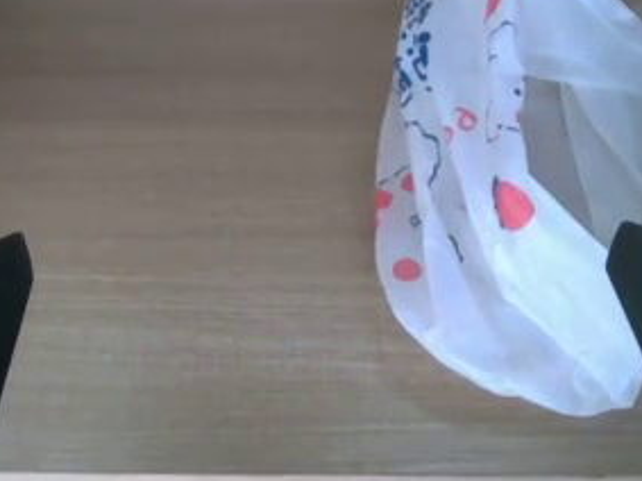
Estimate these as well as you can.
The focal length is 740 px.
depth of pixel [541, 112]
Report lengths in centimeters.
Looks like 58.1 centimeters.

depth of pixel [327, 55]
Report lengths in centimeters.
Looks like 62.0 centimeters.

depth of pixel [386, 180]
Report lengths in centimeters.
Looks like 50.2 centimeters.

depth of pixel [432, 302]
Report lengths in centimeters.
Looks like 42.9 centimeters.

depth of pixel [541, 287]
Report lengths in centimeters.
Looks like 40.8 centimeters.

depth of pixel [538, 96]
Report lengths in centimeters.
Looks like 58.5 centimeters.

